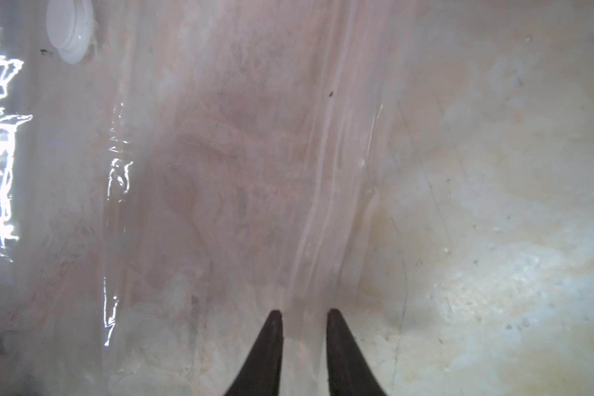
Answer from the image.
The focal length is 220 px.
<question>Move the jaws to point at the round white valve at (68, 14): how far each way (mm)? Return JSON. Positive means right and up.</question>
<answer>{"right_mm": -192, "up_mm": 131}</answer>
